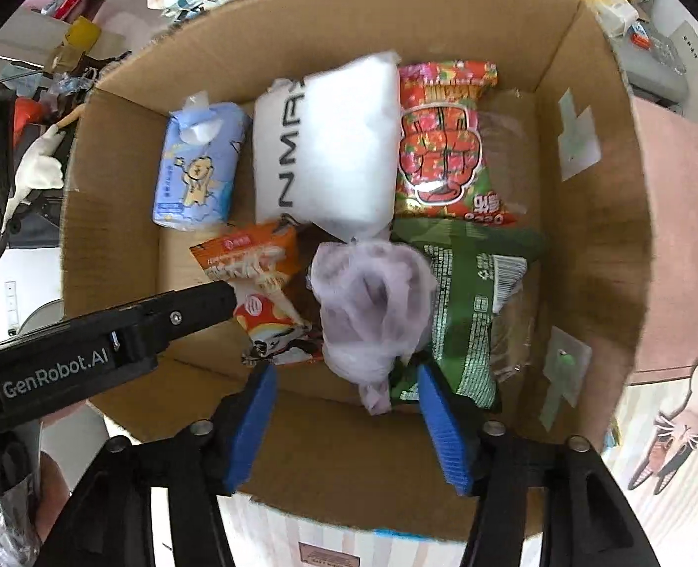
The orange snack bag @ (x=263, y=290) nearer to the lens than the white pillow pack @ (x=333, y=150)? -> No.
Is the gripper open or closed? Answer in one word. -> Open
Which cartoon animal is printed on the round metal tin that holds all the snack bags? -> The snack bags are in an open cardboard box, not a round metal tin.
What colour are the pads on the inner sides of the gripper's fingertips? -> Blue
